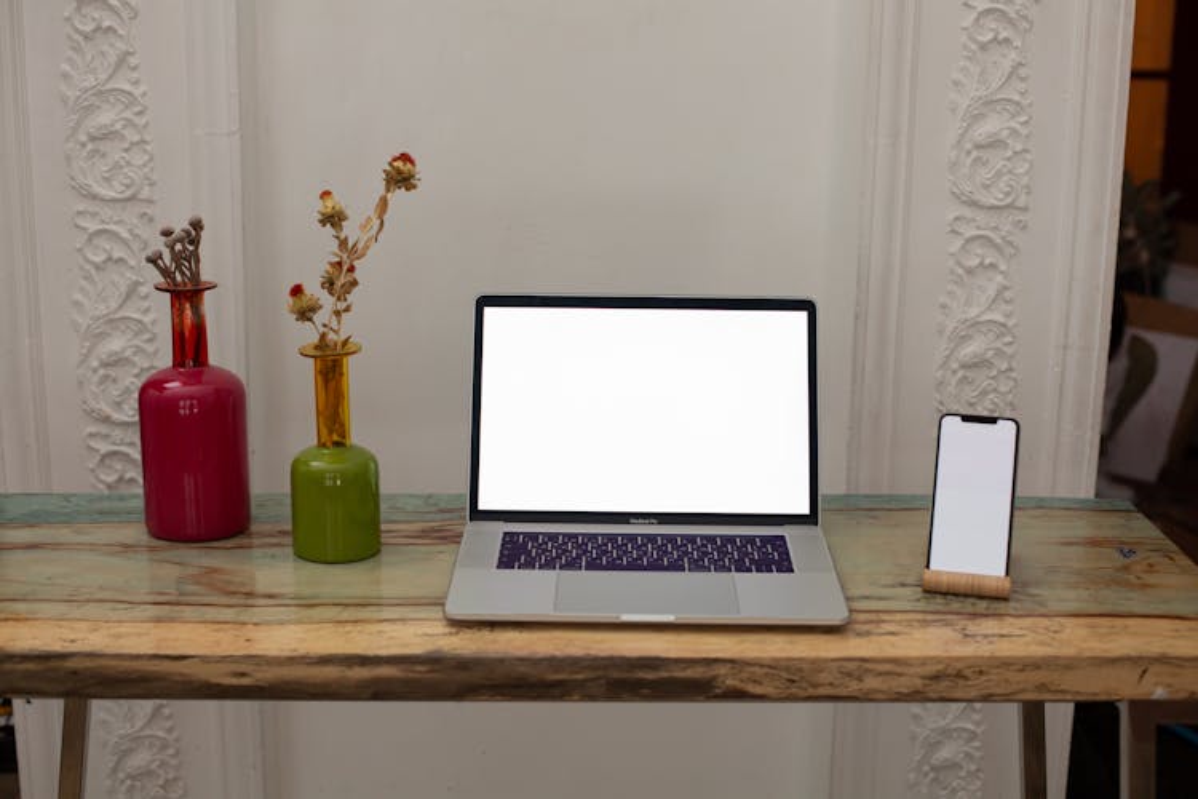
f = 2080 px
does the red glass vase near (192,433) exceed 100 centimetres in distance from the camera
(yes/no)
Yes
What's the as-the-crow-flies distance from the red glass vase near (192,433) to the smartphone near (973,494)? Measure in cm.
Roughly 75 centimetres
Calculate the distance from the wooden phone stand near (967,584) to the green glass vase near (334,475). Measure in cm.
Roughly 61 centimetres
Report the depth value at the wooden phone stand. Measure in cm.
Roughly 193 centimetres
